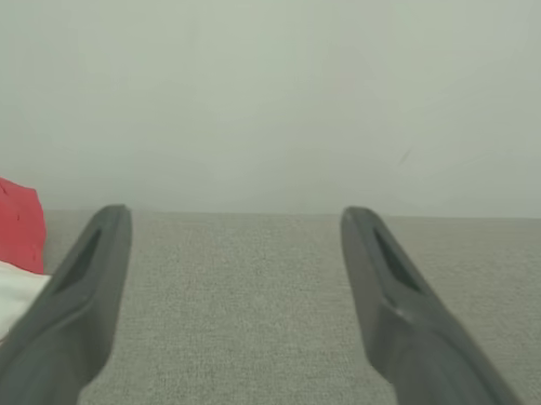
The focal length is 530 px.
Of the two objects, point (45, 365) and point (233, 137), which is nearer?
point (45, 365)

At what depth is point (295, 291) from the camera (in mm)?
354

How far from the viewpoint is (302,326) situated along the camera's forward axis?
320mm

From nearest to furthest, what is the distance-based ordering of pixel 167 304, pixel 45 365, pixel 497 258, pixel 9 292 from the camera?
1. pixel 45 365
2. pixel 9 292
3. pixel 167 304
4. pixel 497 258

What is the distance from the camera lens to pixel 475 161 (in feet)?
2.238

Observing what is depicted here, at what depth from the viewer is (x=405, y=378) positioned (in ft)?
0.261

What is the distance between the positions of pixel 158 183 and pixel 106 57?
0.158m

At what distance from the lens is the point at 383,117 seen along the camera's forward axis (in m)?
0.641

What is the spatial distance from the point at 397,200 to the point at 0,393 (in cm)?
65.6

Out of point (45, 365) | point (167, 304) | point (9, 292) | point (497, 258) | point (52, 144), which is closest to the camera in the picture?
point (45, 365)

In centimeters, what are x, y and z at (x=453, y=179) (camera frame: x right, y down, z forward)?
(23.0, -2.9, 68.8)

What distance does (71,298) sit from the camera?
0.079 metres

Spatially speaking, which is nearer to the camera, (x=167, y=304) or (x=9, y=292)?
(x=9, y=292)

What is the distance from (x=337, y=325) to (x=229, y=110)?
1.147ft

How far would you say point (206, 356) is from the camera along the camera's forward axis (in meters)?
0.291

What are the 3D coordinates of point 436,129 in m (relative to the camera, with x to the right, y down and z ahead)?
(0.199, -0.089, 0.657)

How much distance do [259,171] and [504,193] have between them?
1.053ft

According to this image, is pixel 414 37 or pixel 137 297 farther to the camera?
pixel 414 37

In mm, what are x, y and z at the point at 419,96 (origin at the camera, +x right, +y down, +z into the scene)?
(173, -125, 637)

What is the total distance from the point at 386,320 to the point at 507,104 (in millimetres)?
647

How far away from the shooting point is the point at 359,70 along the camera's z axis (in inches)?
24.17

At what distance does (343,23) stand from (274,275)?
0.341m

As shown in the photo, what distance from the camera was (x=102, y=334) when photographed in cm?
8.3
